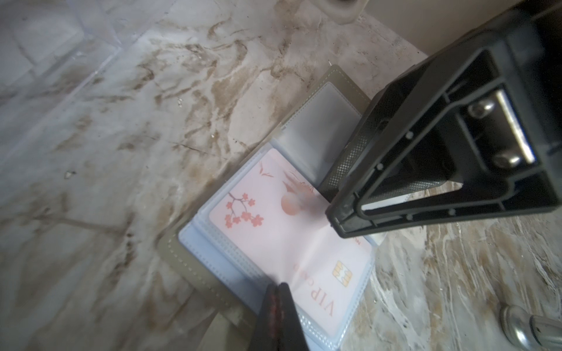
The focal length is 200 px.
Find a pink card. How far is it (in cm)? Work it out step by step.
Location: (270, 216)
Edges: (239, 181), (353, 293)
Size in the image = sqrt((353 - 239)^2 + (293 - 181)^2) = 160 px
True size: about 8.5 cm
Depth = focal length * true size / size in the image = 200 * 8.5 / 160 = 10.6 cm
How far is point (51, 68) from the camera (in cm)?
10.0
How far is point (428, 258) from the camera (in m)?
0.152
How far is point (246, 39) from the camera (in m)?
0.157
